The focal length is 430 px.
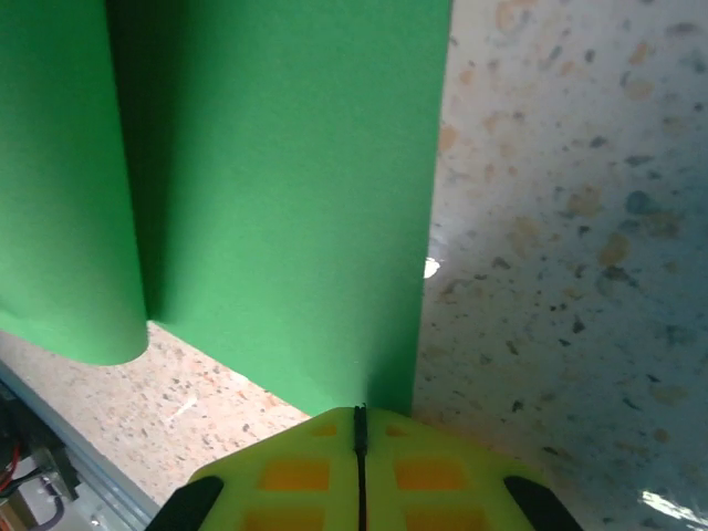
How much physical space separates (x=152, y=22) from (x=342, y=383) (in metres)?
0.085

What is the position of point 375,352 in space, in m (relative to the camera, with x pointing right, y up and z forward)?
(0.004, -0.016, 0.086)

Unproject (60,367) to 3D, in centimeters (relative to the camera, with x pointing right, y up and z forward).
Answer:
(-16.8, -5.6, 24.3)

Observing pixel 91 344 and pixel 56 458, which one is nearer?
pixel 91 344

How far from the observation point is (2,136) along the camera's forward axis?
0.225ft

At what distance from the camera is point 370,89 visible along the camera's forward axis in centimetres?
6.5

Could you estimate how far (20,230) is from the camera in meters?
0.083

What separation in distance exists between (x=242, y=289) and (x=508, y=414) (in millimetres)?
65

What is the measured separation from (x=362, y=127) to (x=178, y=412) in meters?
0.138

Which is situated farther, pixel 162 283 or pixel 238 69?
pixel 162 283

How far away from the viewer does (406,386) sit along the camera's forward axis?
0.280ft

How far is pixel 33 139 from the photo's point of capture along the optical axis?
72mm

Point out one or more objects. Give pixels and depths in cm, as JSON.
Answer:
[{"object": "sheet", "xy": [288, 166], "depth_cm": 8.0}]

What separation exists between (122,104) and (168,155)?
1.9 centimetres

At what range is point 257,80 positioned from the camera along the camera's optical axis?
7.7 cm

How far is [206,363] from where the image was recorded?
13.3 centimetres

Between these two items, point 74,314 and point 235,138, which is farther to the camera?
point 74,314

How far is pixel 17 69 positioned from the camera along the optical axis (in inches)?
2.56
